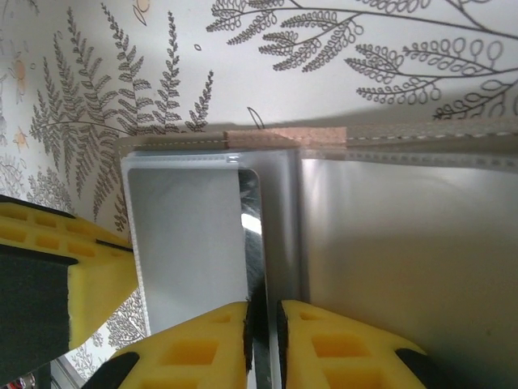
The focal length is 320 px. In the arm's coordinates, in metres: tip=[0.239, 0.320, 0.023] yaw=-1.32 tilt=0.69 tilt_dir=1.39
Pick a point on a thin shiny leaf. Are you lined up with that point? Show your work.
Thin shiny leaf: pixel (253, 243)
Spot straight below the gripper: (265, 314)
Error right in the picture ≈ -0.001 m
Error up in the picture ≈ 0.023 m
Picture right, in the arm's axes = (cos(yaw), sin(yaw)) = (cos(-1.32), sin(-1.32)) = (0.248, -0.969)
Picture up, in the arm's axes = (-sin(yaw), cos(yaw)) = (0.969, 0.248)
Move = error right · picture right + error up · picture up = -0.001 · (0.248, -0.969) + 0.023 · (0.969, 0.248) = (0.022, 0.007) m
Target = tip + move = (0.239, 0.320) + (0.022, 0.007) = (0.261, 0.327) m
Distance to move = √(0.022² + 0.007²) = 0.023 m
Lined up (within 0.02 m)? 0.023 ≥ 0.02, so no
